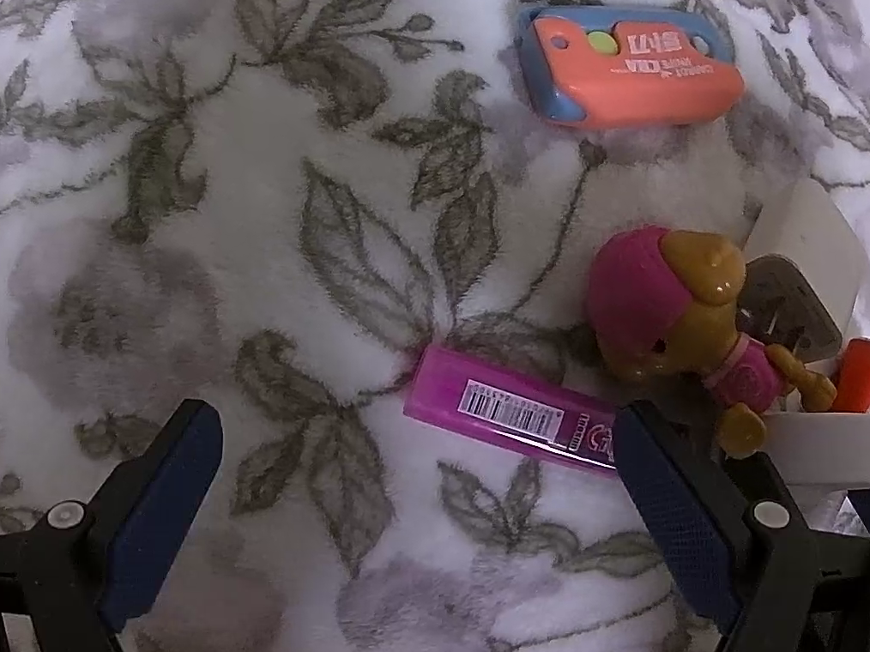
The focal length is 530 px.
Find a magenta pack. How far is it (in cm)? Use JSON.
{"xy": [461, 394], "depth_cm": 12.4}
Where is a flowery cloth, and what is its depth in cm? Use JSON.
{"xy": [141, 96], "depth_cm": 14.3}
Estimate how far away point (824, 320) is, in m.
0.116
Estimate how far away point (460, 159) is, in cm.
14.7
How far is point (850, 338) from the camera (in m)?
0.147
